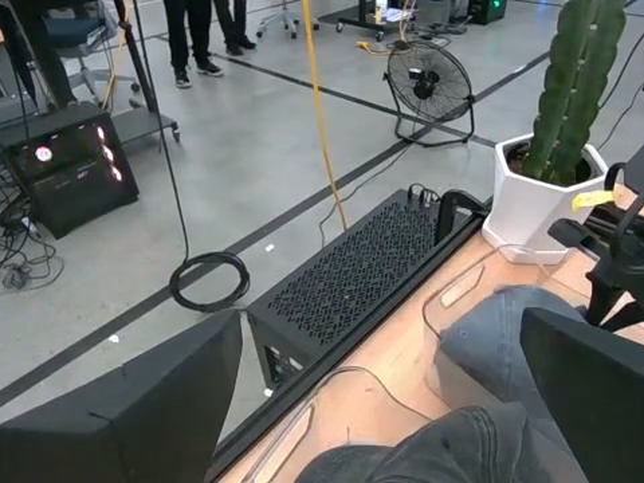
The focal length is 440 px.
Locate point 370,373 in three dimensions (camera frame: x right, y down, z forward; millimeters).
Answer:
(56, 151, 493)

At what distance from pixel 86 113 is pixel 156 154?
64.3cm

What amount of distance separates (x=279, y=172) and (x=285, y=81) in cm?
142.4

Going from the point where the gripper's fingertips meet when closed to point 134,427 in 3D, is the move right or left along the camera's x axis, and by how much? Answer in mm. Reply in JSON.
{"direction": "left", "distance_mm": 41}

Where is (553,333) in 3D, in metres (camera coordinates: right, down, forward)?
(0.049, 0.019, 0.089)

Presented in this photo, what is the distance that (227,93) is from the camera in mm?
3409

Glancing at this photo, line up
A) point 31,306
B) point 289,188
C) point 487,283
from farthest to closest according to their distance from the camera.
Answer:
point 289,188 > point 31,306 > point 487,283

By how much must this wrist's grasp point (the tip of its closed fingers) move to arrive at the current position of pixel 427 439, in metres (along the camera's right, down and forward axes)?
(0.058, 0.115, 0.183)

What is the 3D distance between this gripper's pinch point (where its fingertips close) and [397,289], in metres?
0.478

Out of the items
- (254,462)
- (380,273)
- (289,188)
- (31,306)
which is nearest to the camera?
(254,462)

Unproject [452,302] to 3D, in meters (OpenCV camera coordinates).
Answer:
(0.173, 0.080, 0.566)

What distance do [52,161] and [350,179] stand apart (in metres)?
1.423

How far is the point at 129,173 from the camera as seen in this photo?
7.400ft

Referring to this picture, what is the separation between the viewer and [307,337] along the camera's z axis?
719mm

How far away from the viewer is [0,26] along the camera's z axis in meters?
2.010

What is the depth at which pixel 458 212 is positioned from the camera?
70.5 cm

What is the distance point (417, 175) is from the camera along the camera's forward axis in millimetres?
2353

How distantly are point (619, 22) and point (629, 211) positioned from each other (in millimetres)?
250

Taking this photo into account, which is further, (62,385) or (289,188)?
(289,188)

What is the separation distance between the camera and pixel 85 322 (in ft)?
5.536

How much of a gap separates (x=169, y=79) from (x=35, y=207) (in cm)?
204.3

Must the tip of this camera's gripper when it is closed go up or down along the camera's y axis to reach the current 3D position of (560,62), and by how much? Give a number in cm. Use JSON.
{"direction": "up", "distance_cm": 22.2}

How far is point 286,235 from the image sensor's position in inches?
79.92

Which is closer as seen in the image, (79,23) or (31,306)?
(31,306)

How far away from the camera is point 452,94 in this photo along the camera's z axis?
241.8 centimetres

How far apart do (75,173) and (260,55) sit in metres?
2.513

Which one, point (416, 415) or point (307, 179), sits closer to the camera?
point (416, 415)
